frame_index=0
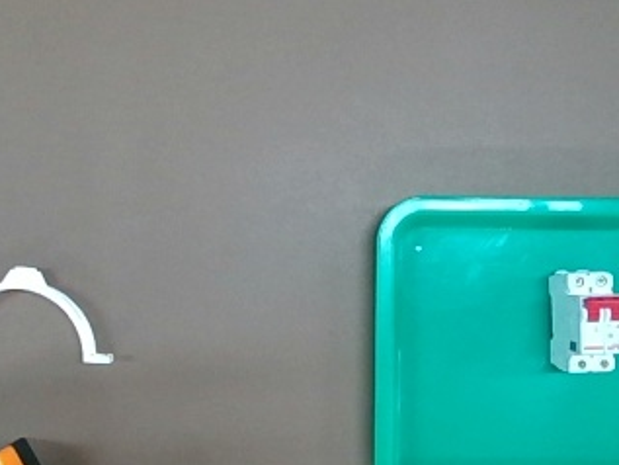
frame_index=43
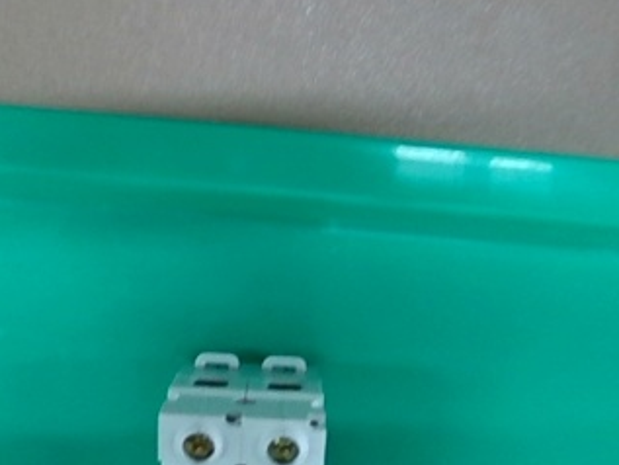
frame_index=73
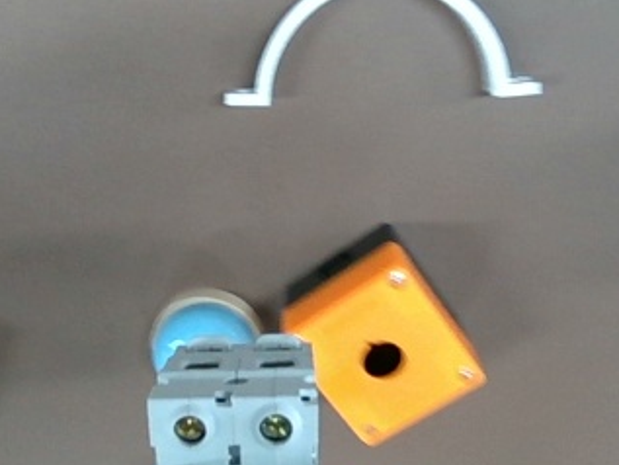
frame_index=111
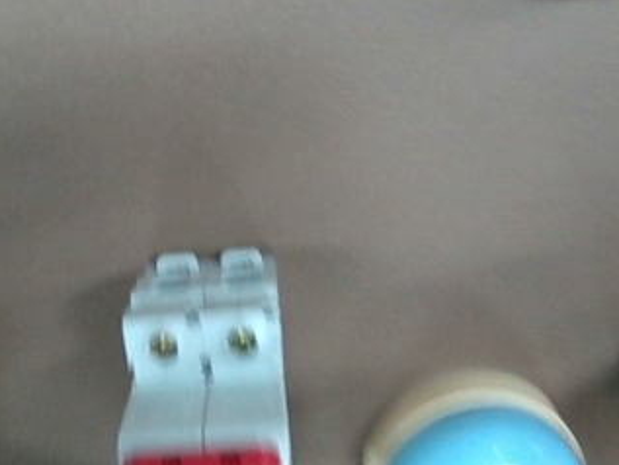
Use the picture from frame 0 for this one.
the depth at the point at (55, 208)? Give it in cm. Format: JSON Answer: {"estimate_cm": 61.5}
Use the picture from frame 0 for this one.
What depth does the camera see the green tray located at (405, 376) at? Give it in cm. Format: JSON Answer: {"estimate_cm": 62.2}
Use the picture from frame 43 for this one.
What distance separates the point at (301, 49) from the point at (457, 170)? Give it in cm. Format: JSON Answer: {"estimate_cm": 5.3}
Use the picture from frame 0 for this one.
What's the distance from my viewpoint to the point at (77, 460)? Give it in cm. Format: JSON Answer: {"estimate_cm": 60.7}
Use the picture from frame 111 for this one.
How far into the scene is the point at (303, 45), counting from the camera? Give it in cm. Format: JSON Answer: {"estimate_cm": 19.2}
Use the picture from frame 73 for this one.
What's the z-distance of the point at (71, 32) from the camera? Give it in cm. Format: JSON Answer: {"estimate_cm": 38.2}
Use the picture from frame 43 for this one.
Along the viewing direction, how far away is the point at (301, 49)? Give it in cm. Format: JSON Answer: {"estimate_cm": 18.5}
